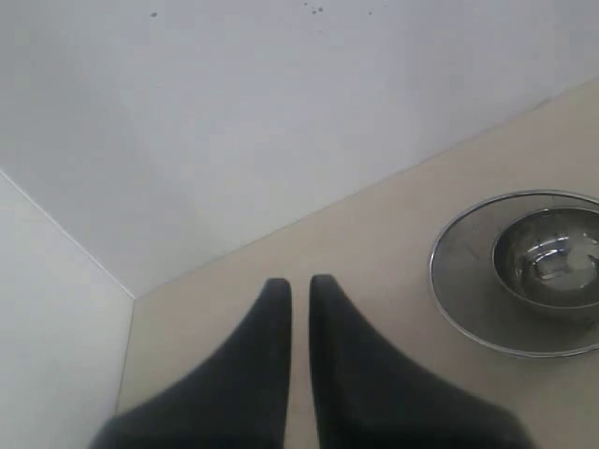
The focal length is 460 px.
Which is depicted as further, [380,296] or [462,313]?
[380,296]

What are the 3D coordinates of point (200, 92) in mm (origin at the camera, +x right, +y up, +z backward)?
(-135, 156, -647)

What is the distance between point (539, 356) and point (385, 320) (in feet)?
0.649

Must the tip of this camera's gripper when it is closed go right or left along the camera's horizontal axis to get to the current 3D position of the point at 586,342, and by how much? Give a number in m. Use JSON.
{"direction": "right", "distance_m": 0.258}

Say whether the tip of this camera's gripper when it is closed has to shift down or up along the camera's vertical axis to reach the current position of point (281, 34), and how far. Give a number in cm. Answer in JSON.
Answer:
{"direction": "up", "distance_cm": 26.0}

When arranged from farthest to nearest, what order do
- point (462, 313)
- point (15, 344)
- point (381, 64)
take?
point (381, 64), point (15, 344), point (462, 313)

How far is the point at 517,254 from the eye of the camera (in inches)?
20.02

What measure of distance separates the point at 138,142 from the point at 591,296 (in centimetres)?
59.1

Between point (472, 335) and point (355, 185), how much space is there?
0.382m

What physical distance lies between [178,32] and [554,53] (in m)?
0.549

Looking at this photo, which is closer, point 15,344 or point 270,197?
point 15,344

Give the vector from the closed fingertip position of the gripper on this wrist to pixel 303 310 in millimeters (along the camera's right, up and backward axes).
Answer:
(7, -115, -515)

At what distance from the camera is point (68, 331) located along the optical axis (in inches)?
26.05

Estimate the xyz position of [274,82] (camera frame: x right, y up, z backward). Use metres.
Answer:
(-0.032, 0.172, -0.656)

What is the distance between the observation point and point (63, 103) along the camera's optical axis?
62.6 centimetres

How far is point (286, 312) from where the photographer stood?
0.320 ft

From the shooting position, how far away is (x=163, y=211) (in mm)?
746

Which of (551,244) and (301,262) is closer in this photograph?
(551,244)

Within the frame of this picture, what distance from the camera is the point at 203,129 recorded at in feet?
2.224

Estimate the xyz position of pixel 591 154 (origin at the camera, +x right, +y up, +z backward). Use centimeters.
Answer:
(38.8, 6.5, -61.6)

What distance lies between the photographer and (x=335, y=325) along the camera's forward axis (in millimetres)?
86

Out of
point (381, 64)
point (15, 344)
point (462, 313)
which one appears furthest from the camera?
point (381, 64)

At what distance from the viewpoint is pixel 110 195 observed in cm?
71.4

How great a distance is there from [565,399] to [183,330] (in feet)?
1.678

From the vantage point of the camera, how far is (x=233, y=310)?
2.285 feet

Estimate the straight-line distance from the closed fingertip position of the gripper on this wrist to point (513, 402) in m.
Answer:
0.406

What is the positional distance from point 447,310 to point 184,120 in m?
0.435
